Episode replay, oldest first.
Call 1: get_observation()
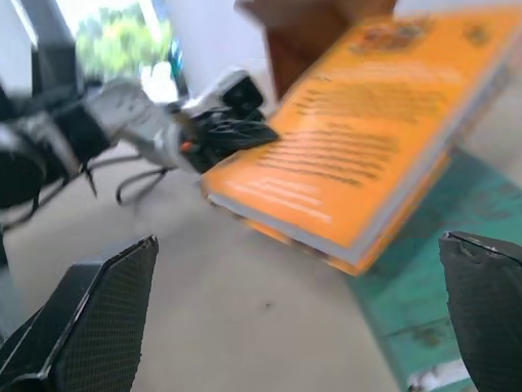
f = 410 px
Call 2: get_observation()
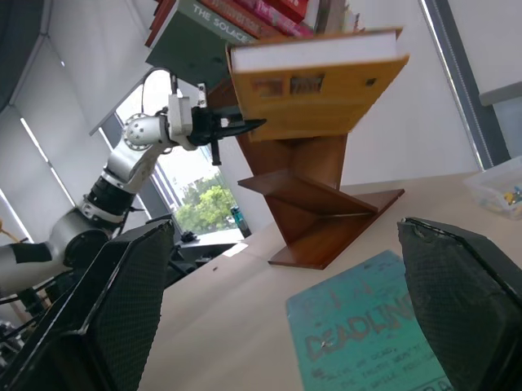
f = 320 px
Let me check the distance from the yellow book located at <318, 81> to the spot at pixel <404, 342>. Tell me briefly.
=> Around 0.271 meters, point to point.
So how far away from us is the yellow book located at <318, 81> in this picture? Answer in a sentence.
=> It's roughly 0.342 meters from the lens.
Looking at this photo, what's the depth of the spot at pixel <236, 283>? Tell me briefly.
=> Estimated at 0.654 meters.
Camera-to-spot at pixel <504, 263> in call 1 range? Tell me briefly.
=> Looks like 0.074 meters.
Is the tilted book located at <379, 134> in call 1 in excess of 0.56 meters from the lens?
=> No
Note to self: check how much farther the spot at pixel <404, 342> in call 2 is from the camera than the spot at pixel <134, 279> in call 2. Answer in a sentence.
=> That's about 0.221 meters.
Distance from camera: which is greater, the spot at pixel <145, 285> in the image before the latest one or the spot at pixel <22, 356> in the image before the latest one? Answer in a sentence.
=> My answer is the spot at pixel <145, 285> in the image before the latest one.
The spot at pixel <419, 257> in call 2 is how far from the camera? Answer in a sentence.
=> The camera is 0.089 meters from the spot at pixel <419, 257> in call 2.
